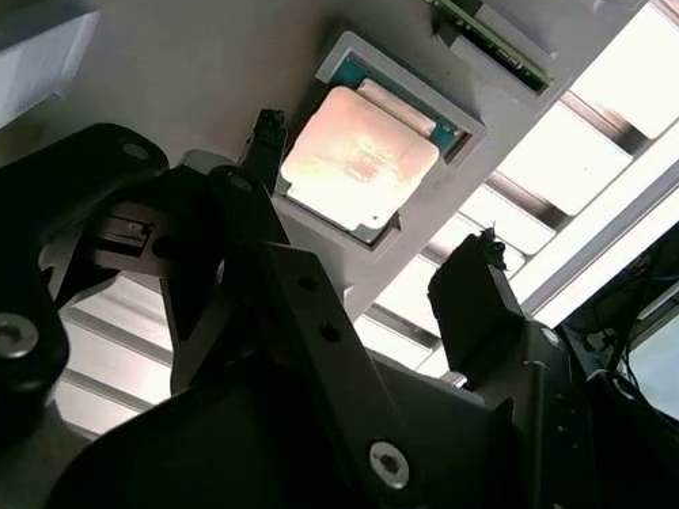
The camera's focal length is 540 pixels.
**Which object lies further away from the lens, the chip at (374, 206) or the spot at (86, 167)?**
the chip at (374, 206)

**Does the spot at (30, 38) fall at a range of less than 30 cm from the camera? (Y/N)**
Y

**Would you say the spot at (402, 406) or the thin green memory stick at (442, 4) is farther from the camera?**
the thin green memory stick at (442, 4)

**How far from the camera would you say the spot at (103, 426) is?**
29.1 cm

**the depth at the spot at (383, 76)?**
16.8 cm

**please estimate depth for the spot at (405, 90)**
17.1 cm

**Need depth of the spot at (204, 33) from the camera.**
17.2 cm

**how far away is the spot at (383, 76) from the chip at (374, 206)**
4.5 cm

